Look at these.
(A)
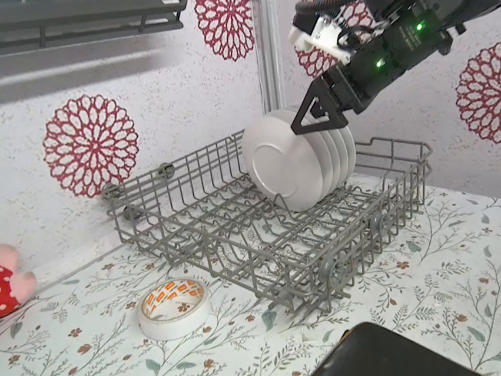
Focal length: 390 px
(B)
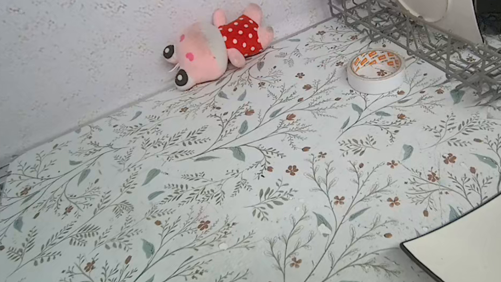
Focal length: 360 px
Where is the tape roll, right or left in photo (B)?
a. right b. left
a. right
